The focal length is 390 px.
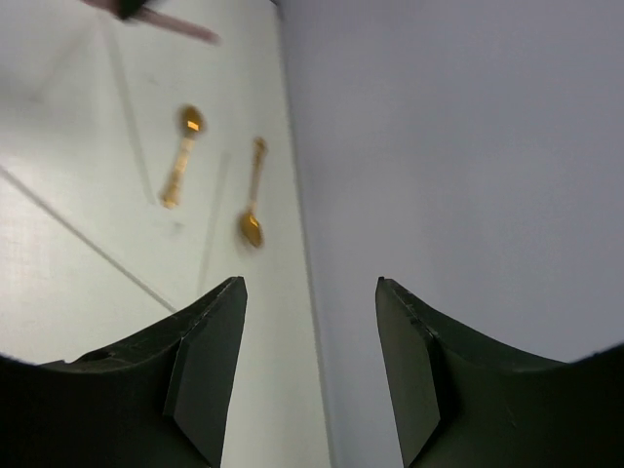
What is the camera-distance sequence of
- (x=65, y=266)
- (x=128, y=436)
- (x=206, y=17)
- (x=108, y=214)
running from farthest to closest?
(x=206, y=17), (x=108, y=214), (x=65, y=266), (x=128, y=436)

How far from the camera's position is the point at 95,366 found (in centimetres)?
6.5

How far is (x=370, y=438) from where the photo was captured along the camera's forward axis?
62.4 centimetres

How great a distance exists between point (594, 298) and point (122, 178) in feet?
1.894

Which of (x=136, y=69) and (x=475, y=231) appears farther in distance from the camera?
(x=475, y=231)

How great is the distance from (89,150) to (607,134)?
606mm

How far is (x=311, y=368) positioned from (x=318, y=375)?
23 mm

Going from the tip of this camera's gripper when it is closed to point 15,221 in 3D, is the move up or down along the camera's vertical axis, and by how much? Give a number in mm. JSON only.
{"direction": "up", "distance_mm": 30}

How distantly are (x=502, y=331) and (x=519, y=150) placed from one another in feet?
0.817

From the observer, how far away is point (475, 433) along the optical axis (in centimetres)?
6.1

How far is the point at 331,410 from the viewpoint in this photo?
669 millimetres

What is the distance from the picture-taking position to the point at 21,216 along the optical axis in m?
0.346

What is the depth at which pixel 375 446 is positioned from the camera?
24.29 inches

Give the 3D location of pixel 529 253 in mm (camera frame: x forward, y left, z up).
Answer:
(507, -294, -27)

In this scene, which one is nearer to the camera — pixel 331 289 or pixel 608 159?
pixel 608 159

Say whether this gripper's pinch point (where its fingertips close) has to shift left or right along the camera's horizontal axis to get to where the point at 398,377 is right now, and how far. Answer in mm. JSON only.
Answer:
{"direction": "right", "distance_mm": 26}

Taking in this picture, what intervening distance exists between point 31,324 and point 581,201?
2.019 feet

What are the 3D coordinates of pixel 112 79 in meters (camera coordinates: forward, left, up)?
(0.448, 0.231, 0.180)

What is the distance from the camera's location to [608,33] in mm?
471

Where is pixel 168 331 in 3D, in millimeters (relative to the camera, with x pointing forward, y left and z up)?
(92, 34, -24)

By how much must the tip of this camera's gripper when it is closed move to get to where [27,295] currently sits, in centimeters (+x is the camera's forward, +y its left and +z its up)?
(18.9, 25.0, -3.6)

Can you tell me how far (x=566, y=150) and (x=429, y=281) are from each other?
0.252m

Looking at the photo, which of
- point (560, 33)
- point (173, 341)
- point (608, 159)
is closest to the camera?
point (173, 341)

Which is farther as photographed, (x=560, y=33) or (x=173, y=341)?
(x=560, y=33)

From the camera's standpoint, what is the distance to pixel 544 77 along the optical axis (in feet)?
1.671

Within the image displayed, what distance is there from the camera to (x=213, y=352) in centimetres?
10.4

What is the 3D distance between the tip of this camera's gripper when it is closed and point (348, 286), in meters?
0.528
